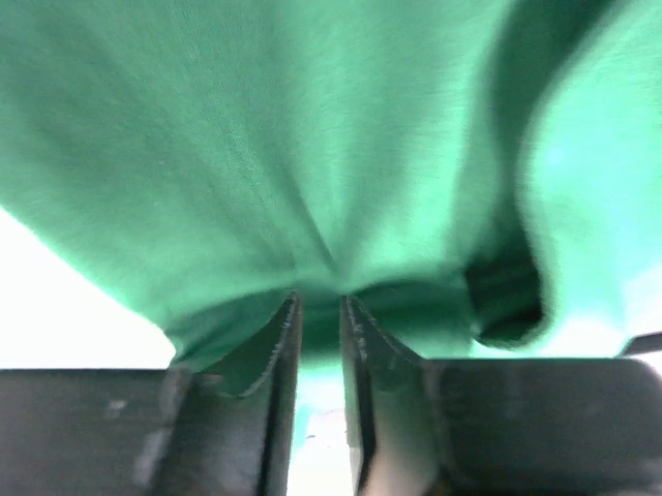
Q: Roughly how far is the spot at 555,332 from the spot at 598,110 in the actual scene?
A: 79 millimetres
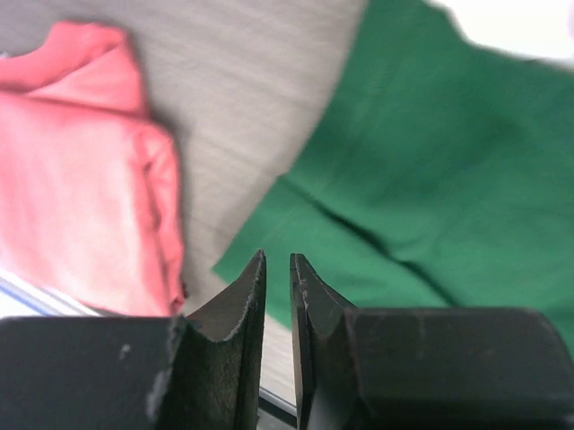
Q: Roughly how far is the spot at 169,160 from the spot at 421,339 in the actual scene?
A: 218 millimetres
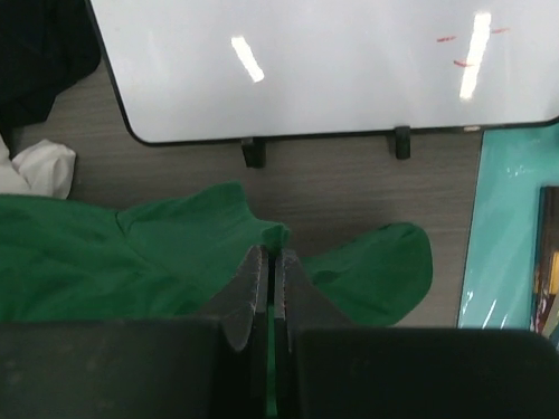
Q: Roughly how far is the spot at 5,72 from the spot at 84,398 in the actual scene?
A: 549 millimetres
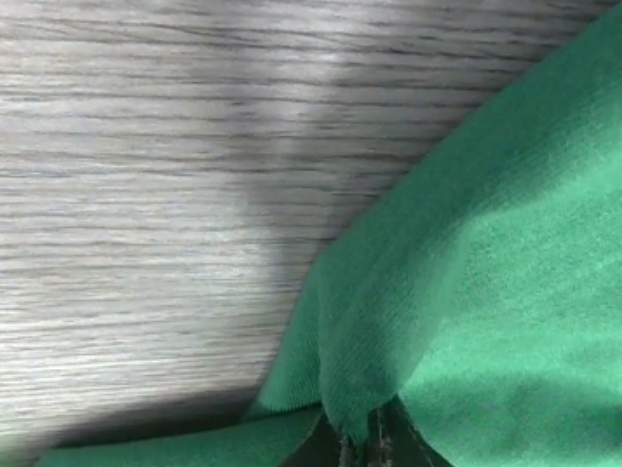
Q: Roughly how far is the spot at 575,155 from the spot at 453,377 in the actual scene?
A: 69 millimetres
